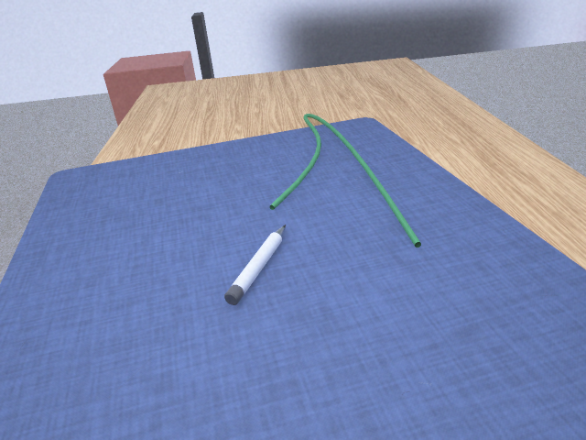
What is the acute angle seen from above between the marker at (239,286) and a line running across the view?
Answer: 69°.
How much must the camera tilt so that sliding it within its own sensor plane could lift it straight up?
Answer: 31°.
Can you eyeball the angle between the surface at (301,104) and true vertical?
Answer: 90°.
